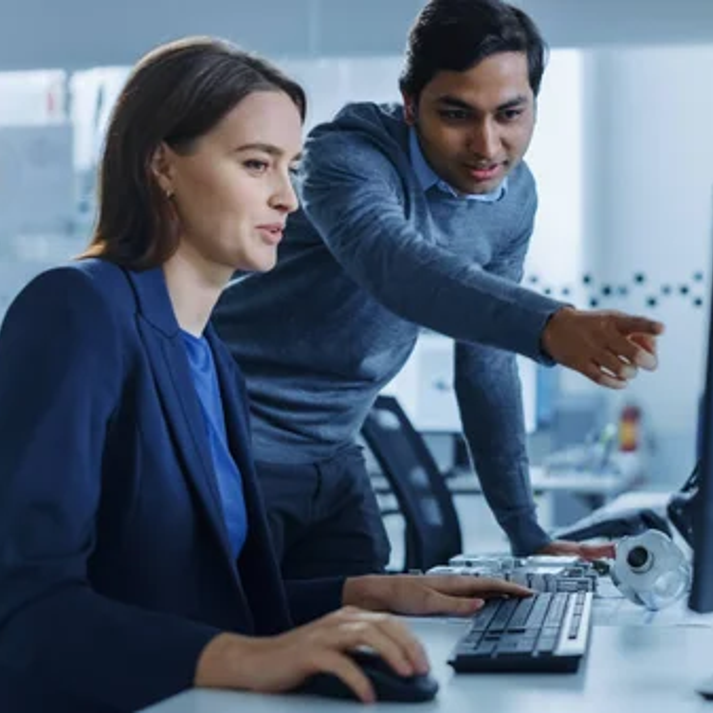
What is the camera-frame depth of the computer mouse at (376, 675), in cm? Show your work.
Edge pixels: (294, 687), (436, 696)
True size parallel to the image plane ≈ 11.2 cm
Apparent size = √((436 − 294)² + (696 − 687)²) = 142 px
Focal length ≈ 1500 px
Distance from the camera = focal length × true size / apparent size = 1500 × 11.2 / 142 = 118.3 cm
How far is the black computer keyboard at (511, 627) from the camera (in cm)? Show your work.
Edge pixels: (453, 649), (588, 648)
True size parallel to the image plane ≈ 12.7 cm
Apparent size = √((588 − 453)² + (649 − 648)²) = 135 px
Distance from the camera = focal length × true size / apparent size = 1500 × 12.7 / 135 = 141.1 cm
